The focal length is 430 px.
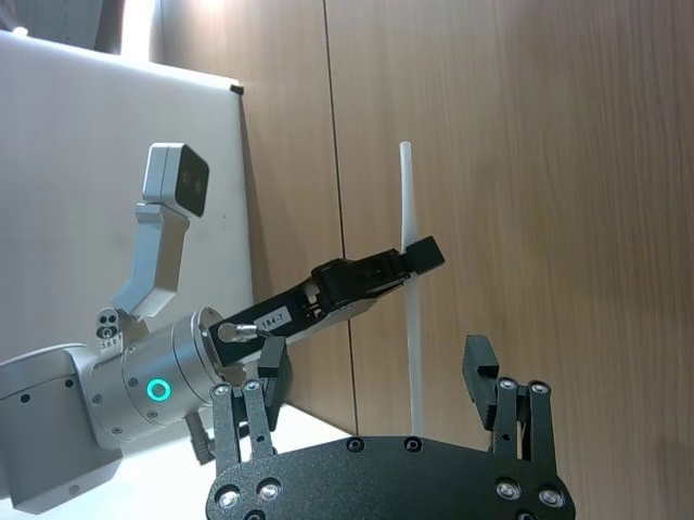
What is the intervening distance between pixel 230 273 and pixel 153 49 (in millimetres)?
1103

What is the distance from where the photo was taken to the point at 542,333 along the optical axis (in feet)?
1.376

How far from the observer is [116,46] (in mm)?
2467

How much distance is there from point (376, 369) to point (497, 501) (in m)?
0.551

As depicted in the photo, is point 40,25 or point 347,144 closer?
point 347,144

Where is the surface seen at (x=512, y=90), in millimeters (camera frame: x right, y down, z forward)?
(166, -170, 428)

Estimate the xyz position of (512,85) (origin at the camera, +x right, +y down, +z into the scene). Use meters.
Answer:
(0.166, -0.175, 0.428)

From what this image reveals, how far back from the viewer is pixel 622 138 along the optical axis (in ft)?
1.149

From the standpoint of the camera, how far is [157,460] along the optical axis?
675 millimetres

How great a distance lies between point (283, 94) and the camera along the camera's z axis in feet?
2.633

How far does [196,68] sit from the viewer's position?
3.888 feet

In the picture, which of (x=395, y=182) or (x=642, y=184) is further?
(x=395, y=182)

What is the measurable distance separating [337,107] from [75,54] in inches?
19.33

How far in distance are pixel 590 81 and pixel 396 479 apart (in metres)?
0.389

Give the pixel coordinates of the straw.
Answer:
(413,336)

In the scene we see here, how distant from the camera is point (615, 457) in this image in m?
0.369

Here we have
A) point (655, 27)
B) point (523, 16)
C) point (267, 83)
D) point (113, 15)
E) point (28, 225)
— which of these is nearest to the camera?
point (655, 27)

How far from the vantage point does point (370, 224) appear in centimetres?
62.4
